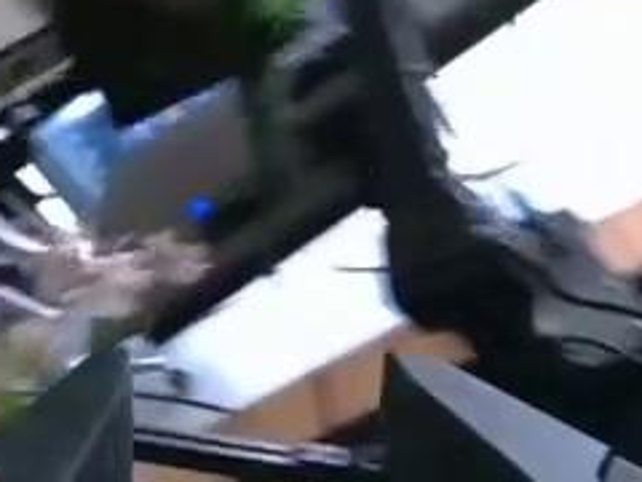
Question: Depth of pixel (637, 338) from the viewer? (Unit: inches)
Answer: about 22.8 in

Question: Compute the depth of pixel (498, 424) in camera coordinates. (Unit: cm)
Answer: about 8.5 cm

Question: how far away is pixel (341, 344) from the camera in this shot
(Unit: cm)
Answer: about 79.6 cm

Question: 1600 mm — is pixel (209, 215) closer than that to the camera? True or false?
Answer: true

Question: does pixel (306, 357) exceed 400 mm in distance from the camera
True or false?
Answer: true

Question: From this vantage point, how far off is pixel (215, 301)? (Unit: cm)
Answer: about 95.9 cm

